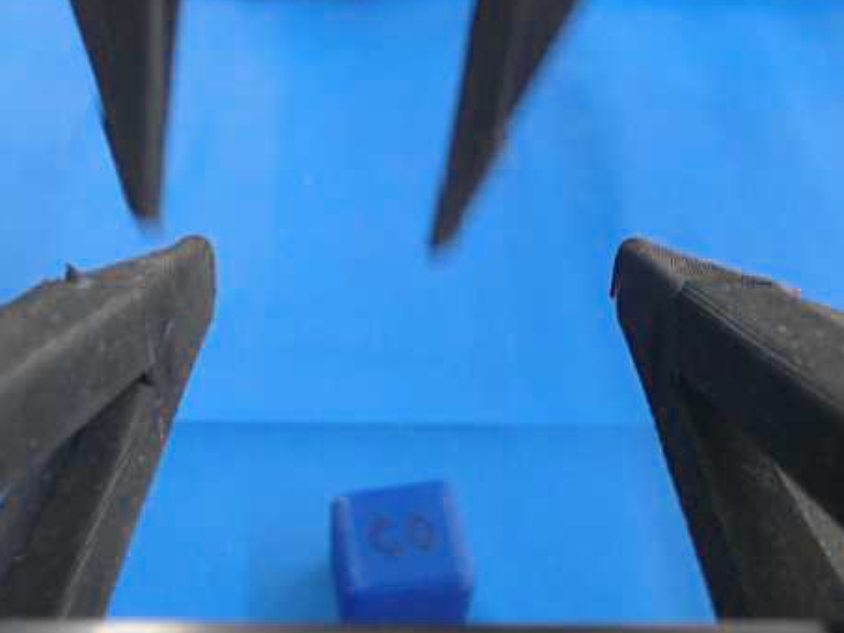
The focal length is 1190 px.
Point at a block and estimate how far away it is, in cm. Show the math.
Location: (403, 550)
Edges: (332, 552), (464, 552)
Span in pixels = 464 - 332 = 132 px
Actual span ~ 3.9 cm
Distance = focal length * actual span / span in pixels = 1190 * 3.9 / 132 = 35.2 cm
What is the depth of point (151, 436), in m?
0.144
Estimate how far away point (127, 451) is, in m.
0.137
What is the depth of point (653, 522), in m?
0.425
